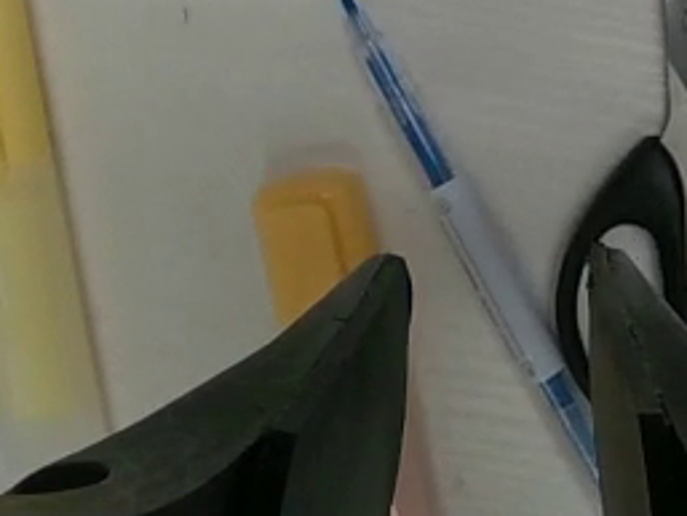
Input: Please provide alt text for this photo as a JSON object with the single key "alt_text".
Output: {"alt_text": "Dark gripper fingers above a pale surface with a blue and white pen, a yellow-orange object and a black looped handle"}
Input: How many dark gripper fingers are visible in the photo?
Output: Two gripper fingers
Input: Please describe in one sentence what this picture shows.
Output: The picture shows a close view of a pale surface holding a blue and white pen, a yellow-orange object, a yellow item at the left edge and a black looped handle at the right, with two dark gripper fingers in the foreground.
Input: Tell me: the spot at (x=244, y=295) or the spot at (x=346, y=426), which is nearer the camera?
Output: The spot at (x=346, y=426)
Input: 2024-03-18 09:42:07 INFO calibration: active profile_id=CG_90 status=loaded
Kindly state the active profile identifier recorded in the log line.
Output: The active profile identifier is CG_90.
